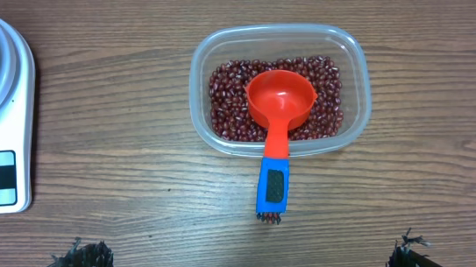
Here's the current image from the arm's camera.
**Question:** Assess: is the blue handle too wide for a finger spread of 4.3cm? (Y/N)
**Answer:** N

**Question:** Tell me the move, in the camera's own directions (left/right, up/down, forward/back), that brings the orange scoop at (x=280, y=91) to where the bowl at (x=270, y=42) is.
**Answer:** left 1.2cm, up 4.1cm, back 2.5cm

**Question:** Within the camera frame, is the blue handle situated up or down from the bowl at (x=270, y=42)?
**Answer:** down

